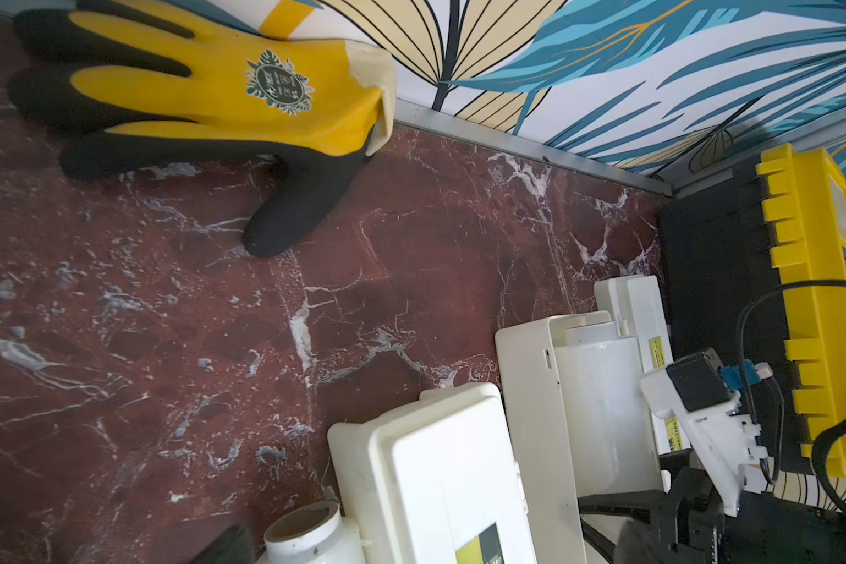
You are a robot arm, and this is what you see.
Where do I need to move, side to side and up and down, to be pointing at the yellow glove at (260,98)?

left: 105 mm, up: 104 mm

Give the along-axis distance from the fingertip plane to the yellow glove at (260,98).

198 mm

